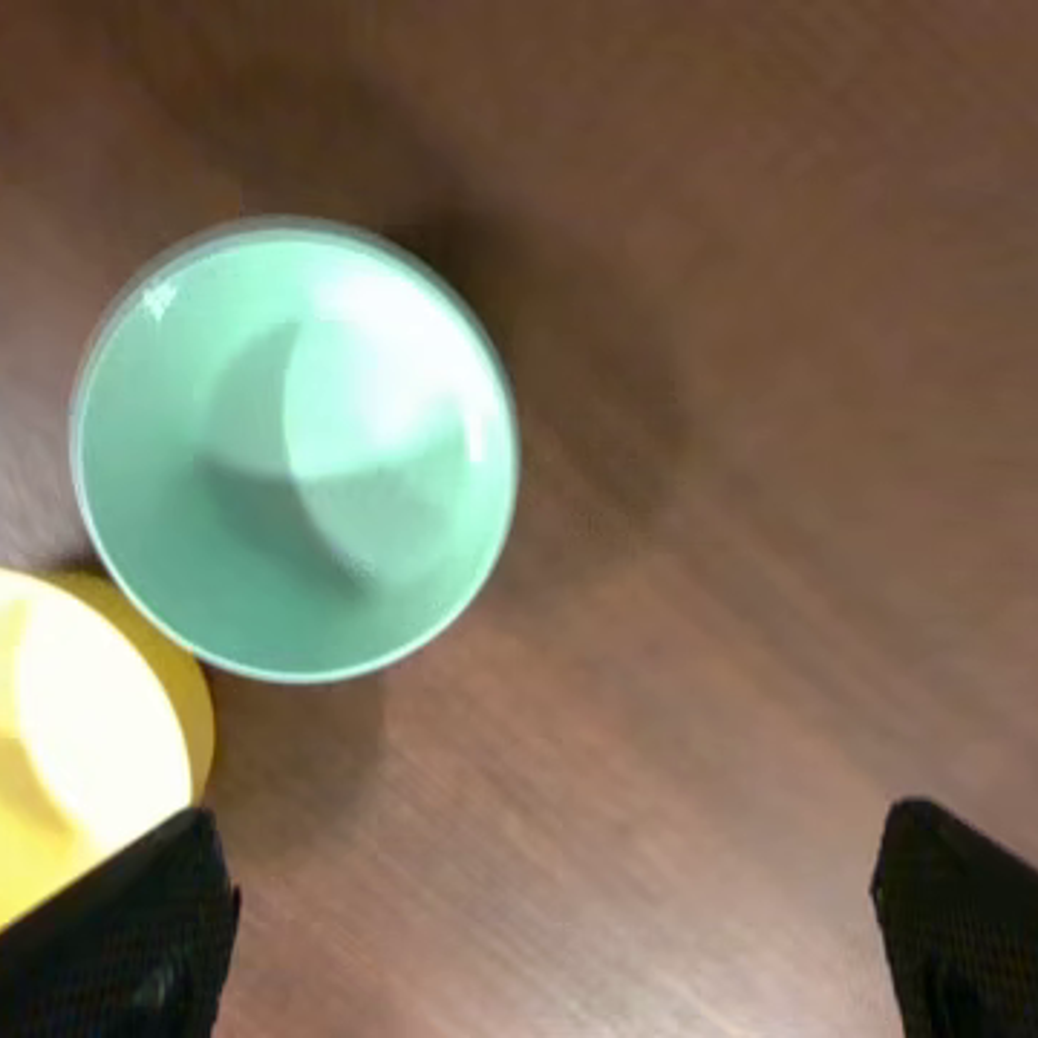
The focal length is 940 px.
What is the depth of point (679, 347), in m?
0.289
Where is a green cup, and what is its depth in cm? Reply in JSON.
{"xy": [295, 433], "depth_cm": 29.6}
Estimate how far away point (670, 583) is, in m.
0.300
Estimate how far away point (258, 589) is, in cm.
28.6
